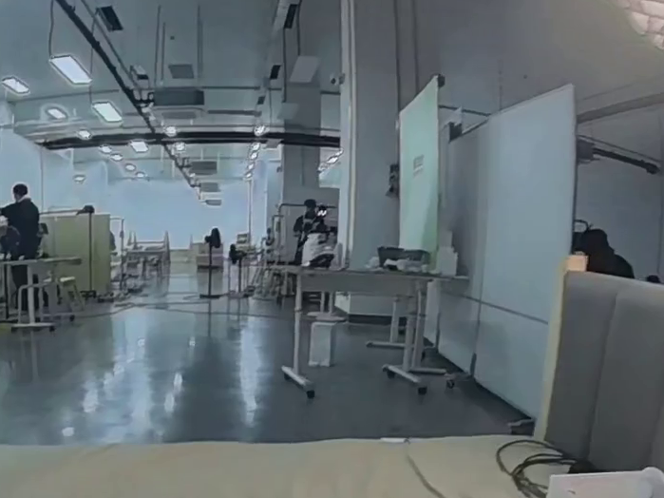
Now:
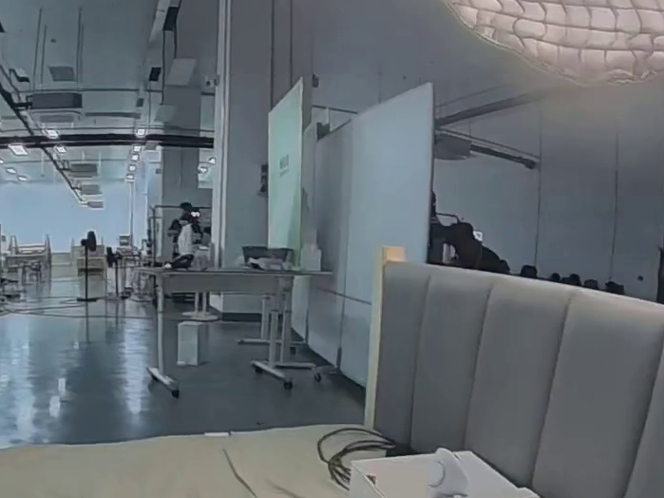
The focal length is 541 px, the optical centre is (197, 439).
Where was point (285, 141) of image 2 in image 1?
[418, 141]
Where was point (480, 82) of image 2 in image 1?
[600, 83]
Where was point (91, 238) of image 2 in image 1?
[215, 235]
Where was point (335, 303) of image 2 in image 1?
[470, 309]
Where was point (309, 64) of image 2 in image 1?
[433, 63]
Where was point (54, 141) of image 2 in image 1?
[173, 138]
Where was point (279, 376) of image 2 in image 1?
[413, 381]
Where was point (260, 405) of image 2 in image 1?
[394, 410]
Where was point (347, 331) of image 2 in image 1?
[482, 338]
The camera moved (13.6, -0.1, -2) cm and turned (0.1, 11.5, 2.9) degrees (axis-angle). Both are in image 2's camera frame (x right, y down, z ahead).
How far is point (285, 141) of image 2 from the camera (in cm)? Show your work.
Match in image 1: (418, 141)
Lens distortion: too large to triangulate
Depth by eye: about 383.6 cm
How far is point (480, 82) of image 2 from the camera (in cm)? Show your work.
Match in image 1: (600, 83)
Lens distortion: too large to triangulate
Depth by eye: about 553.7 cm
